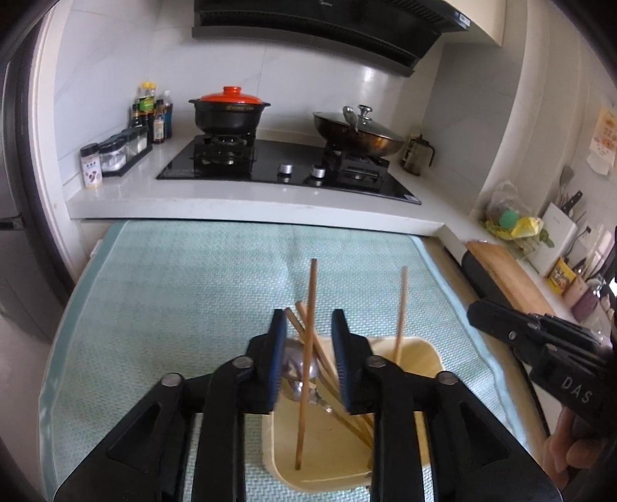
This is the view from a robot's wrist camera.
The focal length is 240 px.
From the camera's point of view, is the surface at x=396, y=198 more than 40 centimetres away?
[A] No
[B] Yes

[B]

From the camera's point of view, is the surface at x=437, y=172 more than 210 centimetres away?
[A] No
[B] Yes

[A]

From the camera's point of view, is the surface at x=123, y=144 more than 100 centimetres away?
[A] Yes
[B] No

[B]

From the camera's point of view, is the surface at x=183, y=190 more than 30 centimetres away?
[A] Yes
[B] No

[A]

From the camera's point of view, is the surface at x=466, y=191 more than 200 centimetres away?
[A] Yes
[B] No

[B]

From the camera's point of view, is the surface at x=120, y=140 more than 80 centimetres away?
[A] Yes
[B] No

[B]

